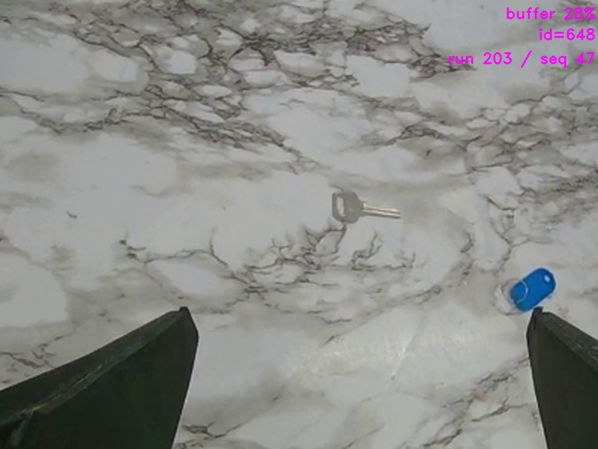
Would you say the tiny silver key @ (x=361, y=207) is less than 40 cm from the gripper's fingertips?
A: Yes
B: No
A
